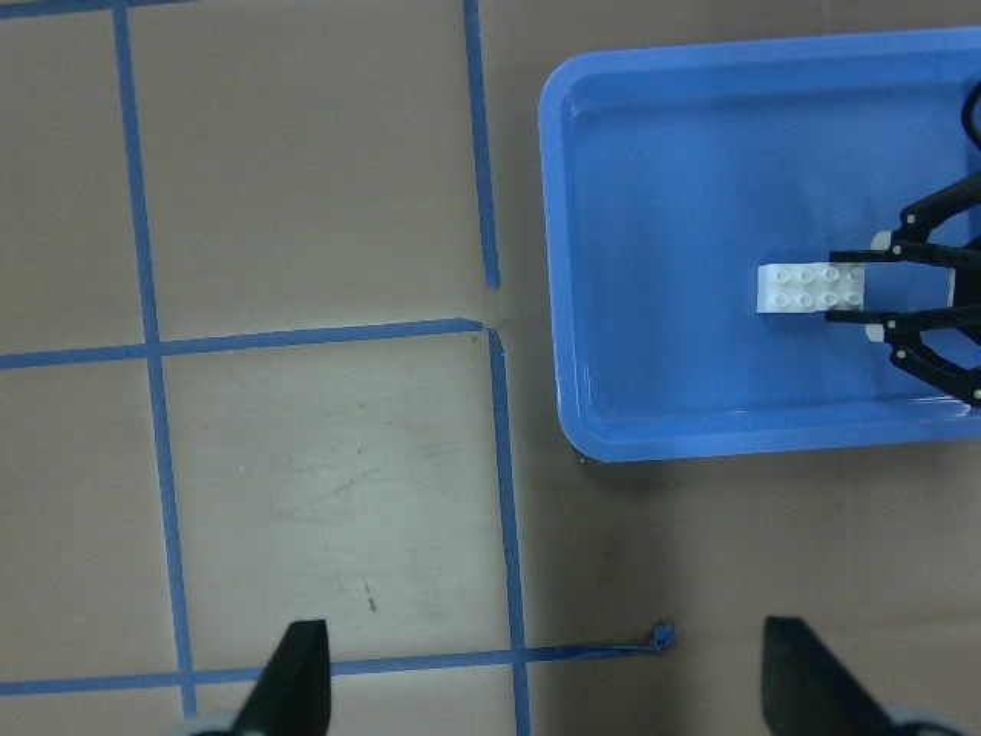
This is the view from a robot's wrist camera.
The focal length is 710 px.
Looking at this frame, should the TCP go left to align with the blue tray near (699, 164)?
no
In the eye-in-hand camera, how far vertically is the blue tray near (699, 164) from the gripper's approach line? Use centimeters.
It's 16.4 centimeters up.
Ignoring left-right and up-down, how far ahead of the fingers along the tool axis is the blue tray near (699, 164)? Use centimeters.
About 34.7 centimeters along the axis.
